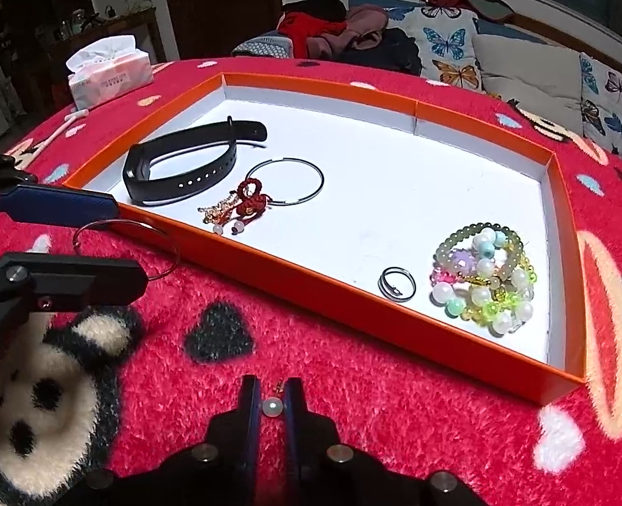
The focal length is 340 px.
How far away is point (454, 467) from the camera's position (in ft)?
0.338

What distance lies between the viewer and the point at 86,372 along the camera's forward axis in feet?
0.406

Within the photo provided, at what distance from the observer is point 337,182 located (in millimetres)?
212

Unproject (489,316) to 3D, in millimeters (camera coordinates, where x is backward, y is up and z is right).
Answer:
(-141, -27, 84)

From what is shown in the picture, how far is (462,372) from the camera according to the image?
13.1 centimetres

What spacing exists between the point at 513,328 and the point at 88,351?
0.666ft

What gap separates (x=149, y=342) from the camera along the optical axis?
0.447 ft

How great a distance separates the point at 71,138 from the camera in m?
0.318

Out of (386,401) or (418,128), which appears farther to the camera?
(418,128)

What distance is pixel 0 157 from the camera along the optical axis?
0.370 ft

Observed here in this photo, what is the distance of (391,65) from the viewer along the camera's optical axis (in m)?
1.188

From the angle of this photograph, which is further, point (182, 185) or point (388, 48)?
point (388, 48)

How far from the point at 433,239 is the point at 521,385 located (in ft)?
0.297

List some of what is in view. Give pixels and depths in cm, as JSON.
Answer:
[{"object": "small white pearl earring", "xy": [270, 407], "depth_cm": 11.9}, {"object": "red plush monkey-print blanket", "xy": [378, 443], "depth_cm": 11.1}]

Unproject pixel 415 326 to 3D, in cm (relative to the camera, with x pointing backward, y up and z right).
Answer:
(-12.0, -2.6, 3.9)

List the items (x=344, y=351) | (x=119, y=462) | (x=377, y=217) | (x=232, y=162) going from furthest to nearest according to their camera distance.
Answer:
(x=232, y=162)
(x=377, y=217)
(x=344, y=351)
(x=119, y=462)

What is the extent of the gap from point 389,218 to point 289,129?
0.407 ft

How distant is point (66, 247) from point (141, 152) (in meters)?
0.083
